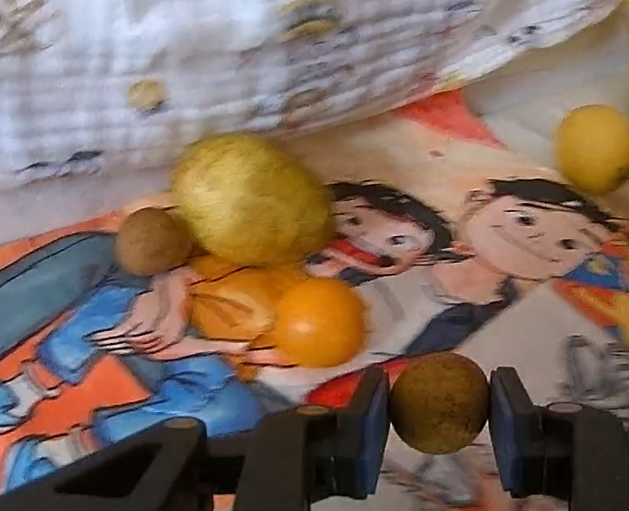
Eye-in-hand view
[INFO] distance camera to the surface at (514, 137): 41 cm
[INFO] est. distance the surface at (514, 137) to the surface at (522, 282): 17 cm
[INFO] the surface at (486, 363) distance from lens: 22 cm
[INFO] the surface at (214, 409) camera range: 19 cm
[INFO] camera proximity the surface at (522, 282) vs the surface at (21, 364): the surface at (21, 364)
[INFO] line length the surface at (214, 409) to the surface at (486, 363): 10 cm
[INFO] the surface at (155, 382) depth: 20 cm
